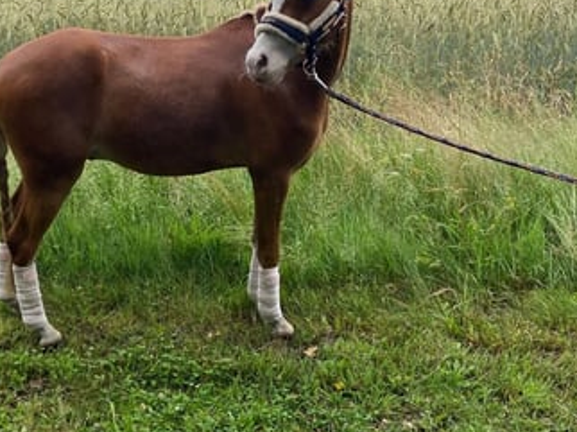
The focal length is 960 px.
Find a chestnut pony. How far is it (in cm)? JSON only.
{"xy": [169, 112], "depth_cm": 339.6}
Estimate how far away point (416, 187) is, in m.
4.37
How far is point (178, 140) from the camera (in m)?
3.43
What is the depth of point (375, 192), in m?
4.37
